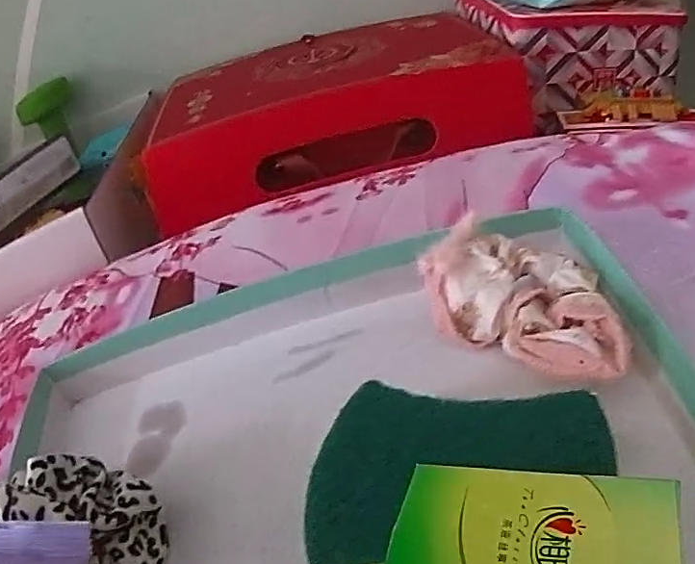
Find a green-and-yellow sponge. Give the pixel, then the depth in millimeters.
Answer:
(458, 427), 188 millimeters

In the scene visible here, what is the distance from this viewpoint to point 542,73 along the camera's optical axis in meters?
0.547

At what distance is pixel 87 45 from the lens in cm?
64.7

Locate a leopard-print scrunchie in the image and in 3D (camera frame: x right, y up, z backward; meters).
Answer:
[104,530], at (-0.095, -0.082, -0.194)

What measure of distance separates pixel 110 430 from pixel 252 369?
8.4 cm

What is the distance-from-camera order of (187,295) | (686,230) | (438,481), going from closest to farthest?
(438,481) → (686,230) → (187,295)

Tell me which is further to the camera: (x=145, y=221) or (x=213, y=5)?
(x=213, y=5)

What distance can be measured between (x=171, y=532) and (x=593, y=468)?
17.0 centimetres

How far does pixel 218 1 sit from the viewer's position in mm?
652

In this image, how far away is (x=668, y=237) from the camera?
0.292m

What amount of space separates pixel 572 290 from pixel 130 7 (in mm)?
642

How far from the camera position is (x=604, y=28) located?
0.520m

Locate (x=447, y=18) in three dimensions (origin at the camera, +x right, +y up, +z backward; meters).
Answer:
(0.093, 0.313, -0.645)

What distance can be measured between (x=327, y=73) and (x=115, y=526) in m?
0.431

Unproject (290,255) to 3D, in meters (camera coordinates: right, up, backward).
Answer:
(-0.035, 0.017, -0.357)

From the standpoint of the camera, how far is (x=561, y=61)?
1.774 feet

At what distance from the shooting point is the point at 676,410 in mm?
193

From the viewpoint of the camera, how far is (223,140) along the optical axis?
48.4 cm

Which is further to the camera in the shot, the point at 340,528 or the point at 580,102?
the point at 580,102
